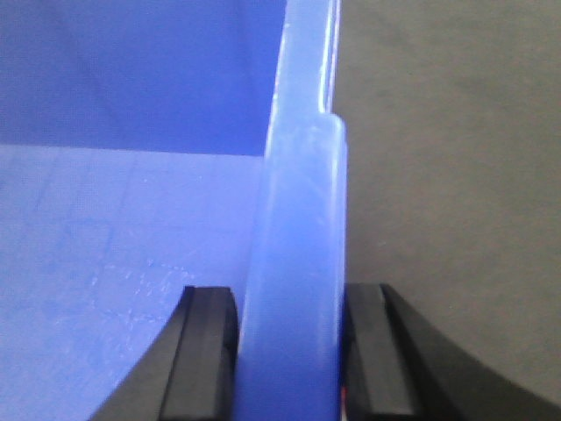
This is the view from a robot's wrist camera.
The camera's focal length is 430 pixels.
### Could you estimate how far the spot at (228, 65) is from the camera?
The z-distance from the camera to the spot at (228, 65) is 24.3 cm.

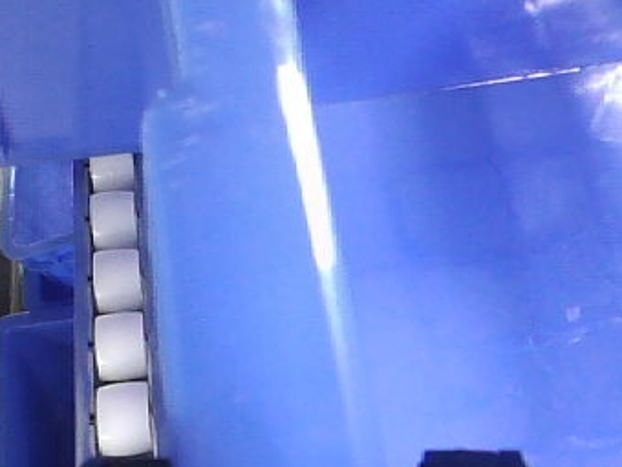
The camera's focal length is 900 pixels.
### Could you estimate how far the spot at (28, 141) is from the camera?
The z-distance from the camera to the spot at (28, 141) is 44.2 cm.

